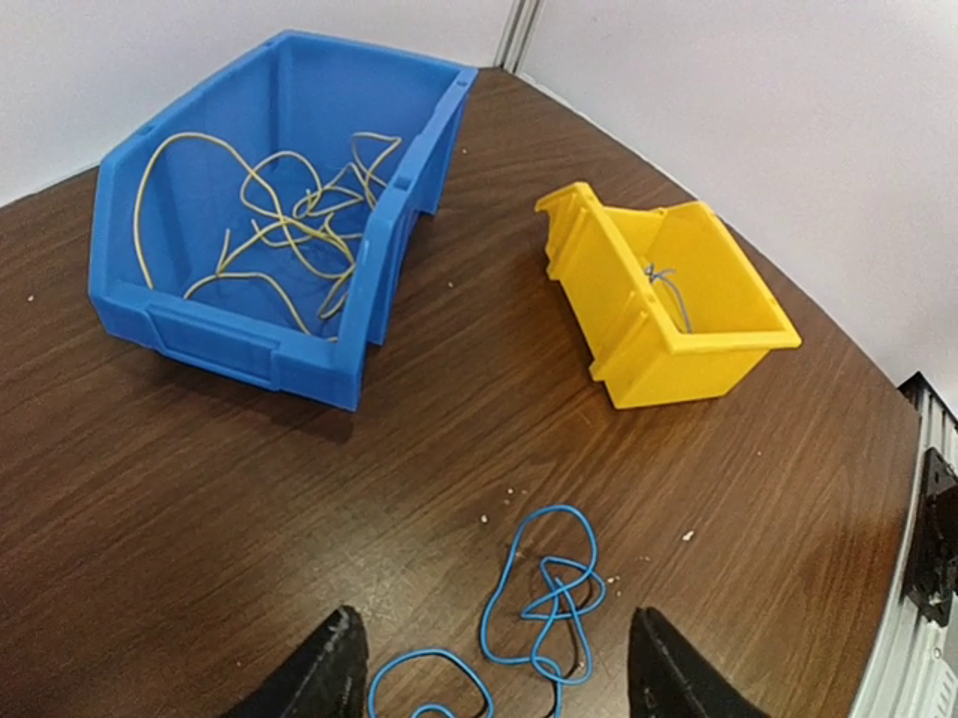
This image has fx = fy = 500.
**Question:** Compared with the blue bin at (307, 90), which side is the yellow bin at (650, 362) on in the image, left or right?
[A] right
[B] left
**Answer:** A

**Question:** From the yellow bin at (650, 362), which vertical direction in the image leads to the blue bin at (307, 90)? Select up or down.
[A] up
[B] down
**Answer:** A

**Question:** Hey, if I nudge the gripper 6 inches forward, are the fingertips going to end up past the blue bin at (307, 90)?
[A] No
[B] Yes
**Answer:** A

